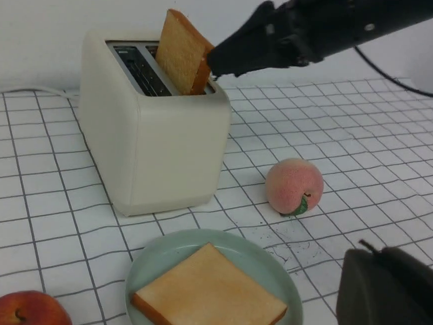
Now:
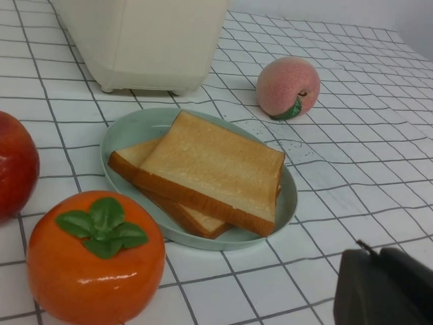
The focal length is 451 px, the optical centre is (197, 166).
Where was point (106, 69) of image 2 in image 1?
[126, 204]
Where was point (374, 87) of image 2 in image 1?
[384, 155]
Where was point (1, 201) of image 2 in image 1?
out of view
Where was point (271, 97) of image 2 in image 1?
[278, 199]
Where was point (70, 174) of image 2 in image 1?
[100, 319]
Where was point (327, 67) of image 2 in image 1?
[336, 139]
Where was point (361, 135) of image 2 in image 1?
[369, 220]
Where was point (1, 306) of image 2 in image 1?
out of view
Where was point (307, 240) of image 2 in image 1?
out of view
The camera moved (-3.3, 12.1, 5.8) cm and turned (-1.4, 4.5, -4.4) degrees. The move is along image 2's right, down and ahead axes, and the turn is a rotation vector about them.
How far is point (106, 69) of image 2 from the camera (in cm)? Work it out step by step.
In image 1: (126, 204)
Lens distortion: small
Without the rotation = (126, 204) rotated by (1.4, -4.5, 4.4) degrees = (87, 186)
Disparity in y = 186 - 69 = 117 px
Pixels from centre = 186 - 166 = 20 px
Depth = (focal length * move down - pixels from centre * move ahead) / disparity = (451 * 12.1 - 20 * 5.8) / 117 = (5457.1 - 116) / 117 = 5341.1 / 117 = 45.7 cm
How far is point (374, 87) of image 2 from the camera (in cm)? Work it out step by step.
In image 1: (384, 155)
Lens distortion: small
Without the rotation = (384, 155) rotated by (1.4, -4.5, 4.4) degrees = (345, 157)
Disparity in y = 157 - 87 = 70 px
Pixels from centre = 157 - 166 = -9 px
Depth = (focal length * move down - pixels from centre * move ahead) / disparity = (451 * 12.1 - (-9) * 5.8) / 70 = (5457.1 - (-52.2)) / 70 = 5509.3 / 70 = 78.7 cm
